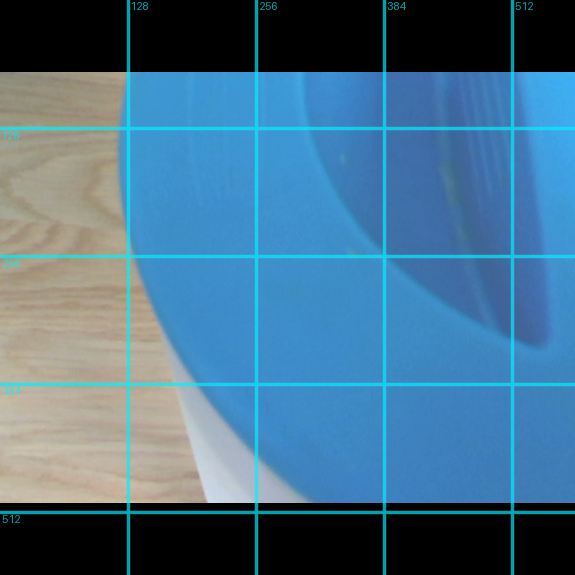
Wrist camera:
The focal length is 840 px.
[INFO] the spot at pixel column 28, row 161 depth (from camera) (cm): 38.0
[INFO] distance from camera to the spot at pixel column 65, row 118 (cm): 39.0
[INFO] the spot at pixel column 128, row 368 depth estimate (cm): 34.8
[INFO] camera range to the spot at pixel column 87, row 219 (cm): 37.1
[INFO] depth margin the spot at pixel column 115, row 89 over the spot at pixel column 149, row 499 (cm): 6.9
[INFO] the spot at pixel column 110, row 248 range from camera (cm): 36.7
